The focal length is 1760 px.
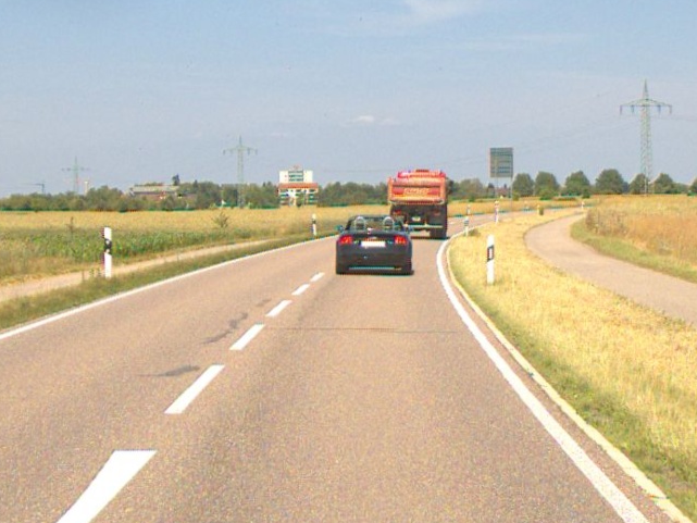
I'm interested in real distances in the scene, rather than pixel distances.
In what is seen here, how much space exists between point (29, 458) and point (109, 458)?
478 millimetres

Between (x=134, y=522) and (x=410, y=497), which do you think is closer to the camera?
(x=134, y=522)

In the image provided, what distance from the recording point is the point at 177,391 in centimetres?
1456

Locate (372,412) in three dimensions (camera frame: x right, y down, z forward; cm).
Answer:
(18, 108, 1319)

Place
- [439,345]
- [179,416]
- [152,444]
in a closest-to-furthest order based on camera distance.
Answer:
[152,444] → [179,416] → [439,345]

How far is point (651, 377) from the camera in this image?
15063 millimetres

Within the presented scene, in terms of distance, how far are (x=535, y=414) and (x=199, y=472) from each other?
3.72m

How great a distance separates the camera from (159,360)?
57.1 feet

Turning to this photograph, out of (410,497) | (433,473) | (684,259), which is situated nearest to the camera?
(410,497)

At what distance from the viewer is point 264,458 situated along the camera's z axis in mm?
10817

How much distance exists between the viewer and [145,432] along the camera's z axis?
39.3 feet

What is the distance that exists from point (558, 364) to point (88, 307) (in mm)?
11088

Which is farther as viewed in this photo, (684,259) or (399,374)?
(684,259)

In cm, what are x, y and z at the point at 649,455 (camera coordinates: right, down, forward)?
(190, 116, 1108)

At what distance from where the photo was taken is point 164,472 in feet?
33.5

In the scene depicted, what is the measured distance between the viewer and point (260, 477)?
9992 millimetres

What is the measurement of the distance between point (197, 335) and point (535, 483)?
11156mm

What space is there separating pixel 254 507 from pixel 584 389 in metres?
6.44

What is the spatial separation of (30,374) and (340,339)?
5.00 meters

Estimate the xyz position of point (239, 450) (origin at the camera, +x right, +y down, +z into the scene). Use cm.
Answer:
(-69, 113, 1109)

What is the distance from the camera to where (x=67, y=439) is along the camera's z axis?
11.5 meters

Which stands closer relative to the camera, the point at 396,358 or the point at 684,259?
the point at 396,358

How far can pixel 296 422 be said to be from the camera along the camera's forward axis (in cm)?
1249
